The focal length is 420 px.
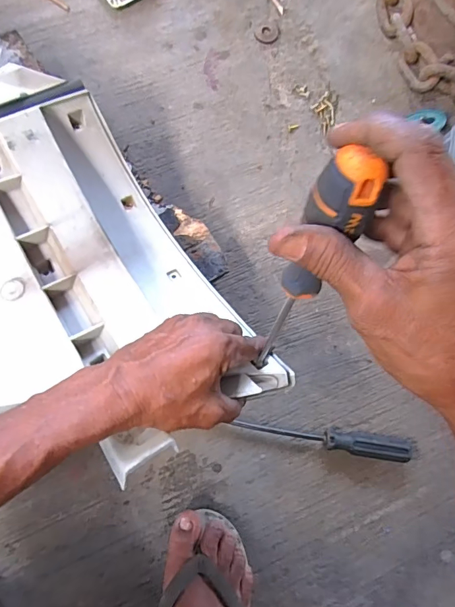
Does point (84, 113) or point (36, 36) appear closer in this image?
point (84, 113)

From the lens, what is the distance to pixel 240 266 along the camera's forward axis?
0.553 m

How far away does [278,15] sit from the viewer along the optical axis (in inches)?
23.87

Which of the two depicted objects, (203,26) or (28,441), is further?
(203,26)

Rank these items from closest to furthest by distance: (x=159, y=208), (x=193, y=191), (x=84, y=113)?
(x=84, y=113) < (x=159, y=208) < (x=193, y=191)

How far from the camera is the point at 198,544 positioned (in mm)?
471

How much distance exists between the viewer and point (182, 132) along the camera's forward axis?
572mm

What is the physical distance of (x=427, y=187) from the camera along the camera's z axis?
179 mm

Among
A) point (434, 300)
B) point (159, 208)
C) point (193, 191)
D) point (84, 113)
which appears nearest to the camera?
point (434, 300)

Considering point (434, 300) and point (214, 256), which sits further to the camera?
point (214, 256)

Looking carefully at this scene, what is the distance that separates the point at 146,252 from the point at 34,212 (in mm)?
117

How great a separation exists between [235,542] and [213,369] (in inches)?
11.09

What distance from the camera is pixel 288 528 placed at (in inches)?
20.14

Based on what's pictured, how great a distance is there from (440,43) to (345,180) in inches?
19.20

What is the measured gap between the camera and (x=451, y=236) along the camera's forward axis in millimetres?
178

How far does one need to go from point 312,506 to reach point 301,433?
8.7 cm

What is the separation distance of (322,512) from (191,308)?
1.003 feet

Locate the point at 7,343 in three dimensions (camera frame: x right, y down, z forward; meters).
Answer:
(-0.201, 0.036, 0.384)

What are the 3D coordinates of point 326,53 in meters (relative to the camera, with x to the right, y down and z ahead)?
(0.138, -0.348, 0.587)

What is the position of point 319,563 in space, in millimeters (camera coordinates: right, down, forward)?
(111, 313, 507)

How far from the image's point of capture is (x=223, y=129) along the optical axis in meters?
0.578

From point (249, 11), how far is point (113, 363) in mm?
559

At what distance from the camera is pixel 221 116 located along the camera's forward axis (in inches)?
22.82
